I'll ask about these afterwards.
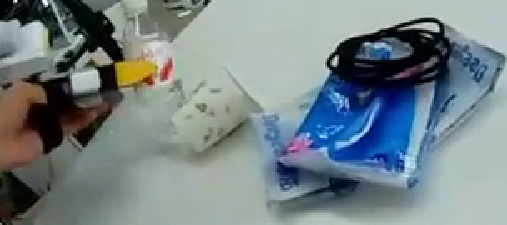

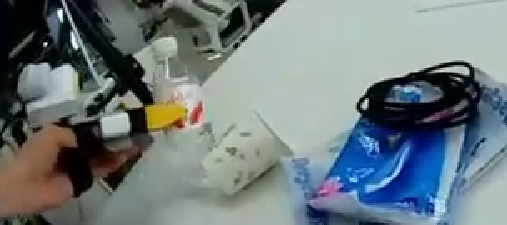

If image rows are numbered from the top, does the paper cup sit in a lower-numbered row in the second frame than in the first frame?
No.
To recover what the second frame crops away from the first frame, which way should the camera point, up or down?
Down.
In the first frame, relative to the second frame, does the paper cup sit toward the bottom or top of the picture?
Top.
